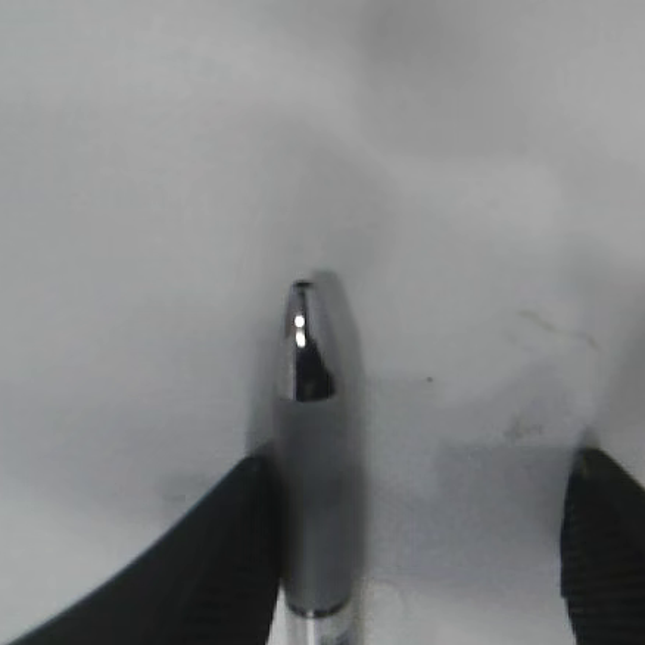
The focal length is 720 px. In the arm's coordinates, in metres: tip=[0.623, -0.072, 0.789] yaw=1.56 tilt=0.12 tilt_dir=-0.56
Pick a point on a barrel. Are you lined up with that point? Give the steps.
Barrel: at (314, 488)
Going straight down, the gripper lands at: (417, 476)
Error right in the image ≈ -0.015 m
Error up in the image ≈ 0.005 m
Image right, in the arm's axes = (cos(yaw), sin(yaw)) = (cos(1.56), sin(1.56)) = (0.011, 1.000)
Image up, in the arm's axes = (-sin(yaw), cos(yaw)) = (-1.000, 0.011)
Move = error right × image right + error up × image up = -0.015 × (0.011, 1.000) + 0.005 × (-1.000, 0.011) = (-0.005, -0.015) m
New position = tip + move = (0.623, -0.072) + (-0.005, -0.015) = (0.618, -0.087) m
Length of the move = √((-0.005)² + (-0.015)²) = 0.016 m
Lined up (within 0.02 m)? 0.016 < 0.02, so yes
